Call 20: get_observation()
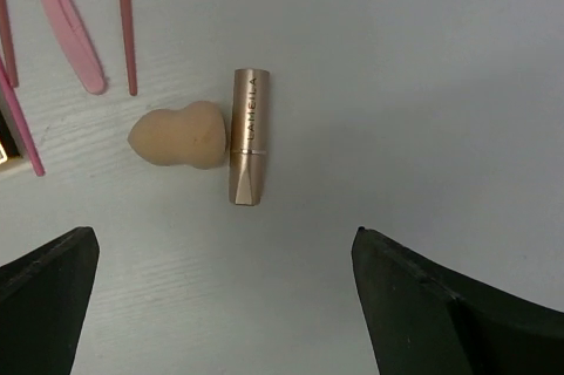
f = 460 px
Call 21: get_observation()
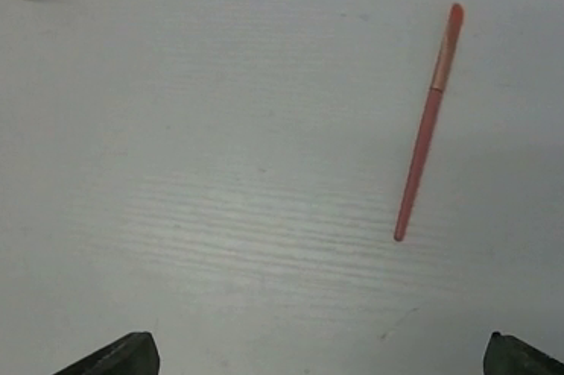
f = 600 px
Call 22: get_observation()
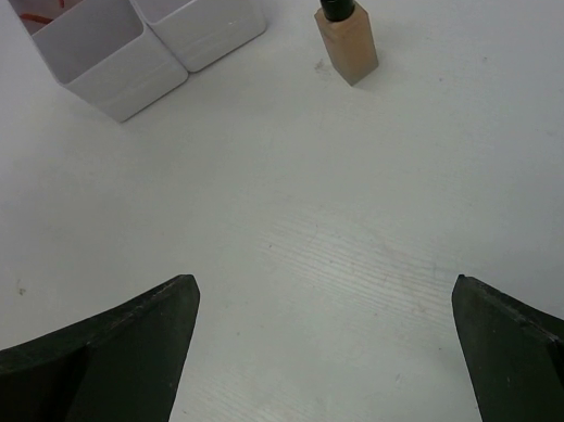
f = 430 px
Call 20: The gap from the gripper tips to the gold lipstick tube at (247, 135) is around 13 cm.
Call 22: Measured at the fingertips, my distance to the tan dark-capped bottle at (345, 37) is 24 cm.
